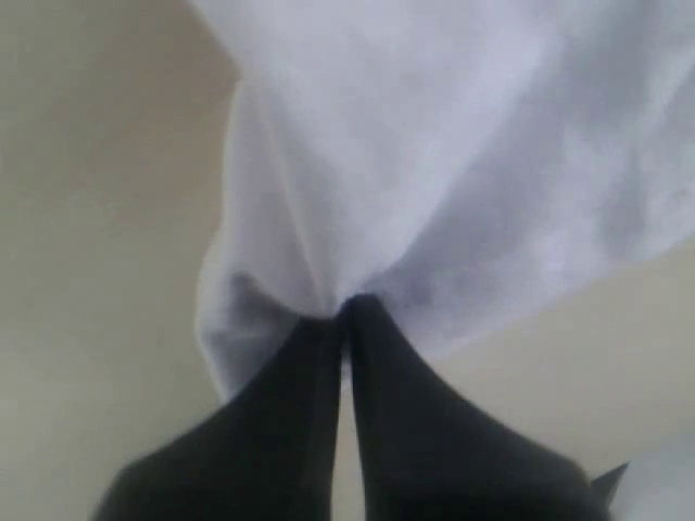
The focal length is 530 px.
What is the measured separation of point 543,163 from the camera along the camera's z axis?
0.384 ft

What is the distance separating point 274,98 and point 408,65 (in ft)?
0.085

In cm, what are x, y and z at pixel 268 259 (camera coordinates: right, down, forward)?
(-1.7, 0.5, 11.7)

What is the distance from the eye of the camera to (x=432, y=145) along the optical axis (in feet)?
0.360

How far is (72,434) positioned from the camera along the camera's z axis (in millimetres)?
133

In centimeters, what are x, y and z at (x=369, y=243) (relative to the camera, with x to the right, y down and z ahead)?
(0.6, 0.2, 11.8)

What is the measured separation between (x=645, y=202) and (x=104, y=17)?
0.118 m

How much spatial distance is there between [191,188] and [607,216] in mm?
95

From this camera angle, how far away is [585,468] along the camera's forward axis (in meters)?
0.192

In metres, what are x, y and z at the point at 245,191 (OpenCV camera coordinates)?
(-0.020, -0.009, 0.107)

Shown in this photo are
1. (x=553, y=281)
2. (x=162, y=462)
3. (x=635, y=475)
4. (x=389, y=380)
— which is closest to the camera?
(x=162, y=462)

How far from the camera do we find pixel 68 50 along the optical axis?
0.088 meters

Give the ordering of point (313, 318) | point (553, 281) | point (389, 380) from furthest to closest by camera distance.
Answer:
1. point (553, 281)
2. point (313, 318)
3. point (389, 380)

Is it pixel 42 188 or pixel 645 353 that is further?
pixel 645 353

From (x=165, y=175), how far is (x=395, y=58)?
48 millimetres

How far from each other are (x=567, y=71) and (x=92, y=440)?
0.458ft

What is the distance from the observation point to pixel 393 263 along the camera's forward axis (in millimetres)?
124

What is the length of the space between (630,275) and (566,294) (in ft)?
0.057

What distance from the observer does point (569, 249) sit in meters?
0.130

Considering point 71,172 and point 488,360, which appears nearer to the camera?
point 71,172

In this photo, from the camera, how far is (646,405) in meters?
0.177

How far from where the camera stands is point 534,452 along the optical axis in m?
0.061
